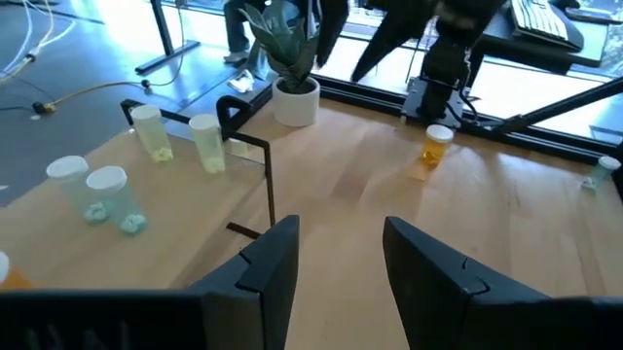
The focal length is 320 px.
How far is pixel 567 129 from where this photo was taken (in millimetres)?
683

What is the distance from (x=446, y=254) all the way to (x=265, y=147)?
0.277m

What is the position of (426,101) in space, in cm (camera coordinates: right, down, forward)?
(24.6, -16.8, 68.6)

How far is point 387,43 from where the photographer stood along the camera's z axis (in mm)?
257

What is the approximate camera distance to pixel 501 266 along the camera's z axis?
0.444m

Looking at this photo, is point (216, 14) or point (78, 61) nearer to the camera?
point (78, 61)

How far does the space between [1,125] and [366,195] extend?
2.692 m

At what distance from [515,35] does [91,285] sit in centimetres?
120.9

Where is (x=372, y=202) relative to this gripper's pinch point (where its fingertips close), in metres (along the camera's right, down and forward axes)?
(0.087, 0.022, 0.418)

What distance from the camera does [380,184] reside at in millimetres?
561

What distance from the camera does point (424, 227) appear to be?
1.610 ft

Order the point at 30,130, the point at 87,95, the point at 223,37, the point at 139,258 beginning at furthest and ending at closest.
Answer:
the point at 223,37, the point at 87,95, the point at 30,130, the point at 139,258

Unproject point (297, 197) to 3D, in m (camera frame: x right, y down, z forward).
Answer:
(-0.028, 0.033, 0.529)

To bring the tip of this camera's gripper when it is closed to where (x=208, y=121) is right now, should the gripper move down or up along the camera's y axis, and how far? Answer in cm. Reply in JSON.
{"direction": "up", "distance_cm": 7.6}

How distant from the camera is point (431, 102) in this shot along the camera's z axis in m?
0.678

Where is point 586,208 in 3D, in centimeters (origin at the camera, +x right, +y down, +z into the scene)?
(46.8, 5.2, 53.6)

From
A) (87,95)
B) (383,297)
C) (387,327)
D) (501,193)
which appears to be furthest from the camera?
(87,95)

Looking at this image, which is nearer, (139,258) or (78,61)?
(139,258)

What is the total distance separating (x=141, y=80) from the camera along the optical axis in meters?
2.624

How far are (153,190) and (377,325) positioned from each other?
0.299 metres

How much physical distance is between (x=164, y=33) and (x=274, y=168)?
2999 millimetres

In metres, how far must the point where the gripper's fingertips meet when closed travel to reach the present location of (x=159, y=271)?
0.211

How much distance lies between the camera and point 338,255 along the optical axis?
0.449 meters

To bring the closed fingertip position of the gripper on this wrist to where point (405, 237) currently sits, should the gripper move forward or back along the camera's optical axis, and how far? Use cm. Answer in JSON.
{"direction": "back", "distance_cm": 2.4}

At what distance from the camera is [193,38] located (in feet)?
10.756

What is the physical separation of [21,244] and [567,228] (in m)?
0.699

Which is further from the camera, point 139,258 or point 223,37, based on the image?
point 223,37
